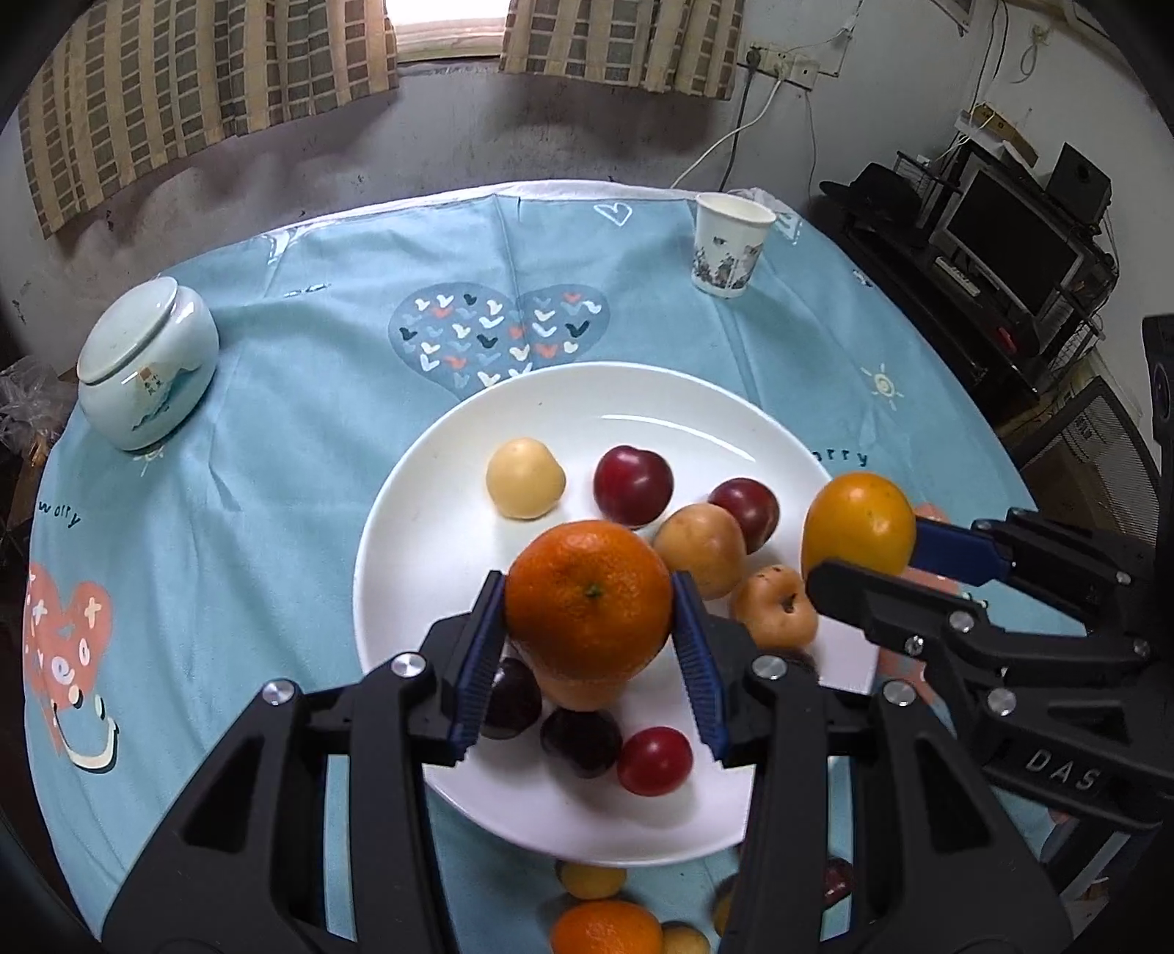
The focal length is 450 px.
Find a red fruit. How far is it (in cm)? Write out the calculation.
Position in the image: (633, 481)
Edge pixels: (595, 474), (670, 499)
Size in the image = √((670 − 595)² + (499 − 474)²) = 79 px
True size ≈ 3.8 cm
Distance = focal length × true size ÷ size in the image = 450 × 3.8 ÷ 79 = 21.6 cm
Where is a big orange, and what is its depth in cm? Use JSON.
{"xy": [862, 521], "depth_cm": 10.8}
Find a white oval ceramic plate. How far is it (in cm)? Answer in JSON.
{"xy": [434, 534], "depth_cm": 20.8}
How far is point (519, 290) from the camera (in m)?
0.335
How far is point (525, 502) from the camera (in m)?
0.212
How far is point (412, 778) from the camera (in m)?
0.050
